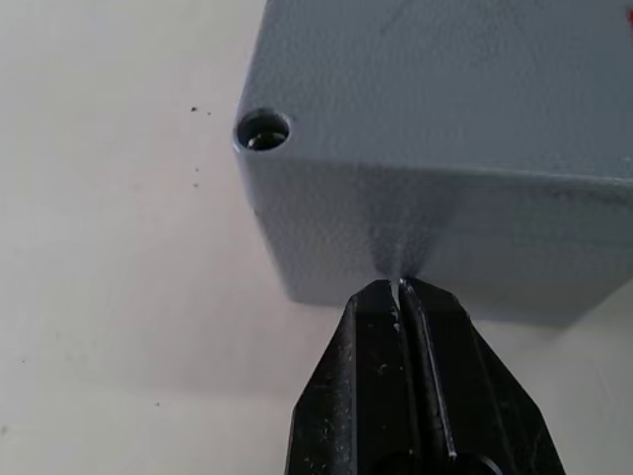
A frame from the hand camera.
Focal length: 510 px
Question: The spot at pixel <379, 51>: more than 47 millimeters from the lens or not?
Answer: yes

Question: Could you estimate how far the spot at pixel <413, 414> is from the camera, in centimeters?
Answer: approximately 6.1 centimeters

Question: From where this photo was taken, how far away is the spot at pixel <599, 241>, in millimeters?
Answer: approximately 79 millimeters

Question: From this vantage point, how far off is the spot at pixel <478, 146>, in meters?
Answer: approximately 0.071 meters

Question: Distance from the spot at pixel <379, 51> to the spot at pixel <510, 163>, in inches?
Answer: approximately 1.1 inches

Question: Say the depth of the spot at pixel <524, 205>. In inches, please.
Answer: approximately 2.9 inches

